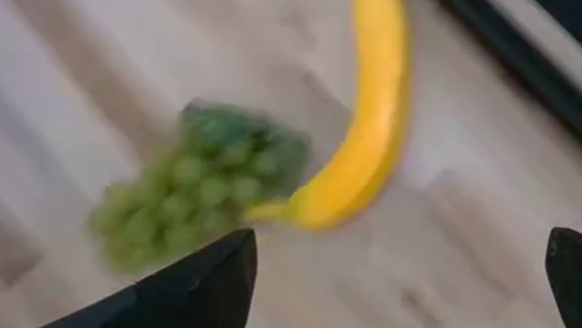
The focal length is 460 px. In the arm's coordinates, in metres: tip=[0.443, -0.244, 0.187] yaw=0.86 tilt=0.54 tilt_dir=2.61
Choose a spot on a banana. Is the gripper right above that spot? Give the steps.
Banana: at (356, 127)
Where the gripper would land: (404, 250)
Gap right in the picture ≈ -0.028 m
Gap up in the picture ≈ 0.072 m
Picture right, in the arm's axes = (cos(yaw), sin(yaw)) = (cos(0.86), sin(0.86)) = (0.652, 0.758)
Picture up, in the arm's axes = (-sin(yaw), cos(yaw)) = (-0.758, 0.652)
Move = gap right × picture right + gap up × picture up = -0.028 × (0.652, 0.758) + 0.072 × (-0.758, 0.652) = (-0.073, 0.026) m
Goal = tip + move = (0.443, -0.244) + (-0.073, 0.026) = (0.370, -0.218) m
Length of the move = √((-0.073)² + 0.026²) = 0.077 m
Lined up (within 0.02 m)? 0.077 ≥ 0.02, so no
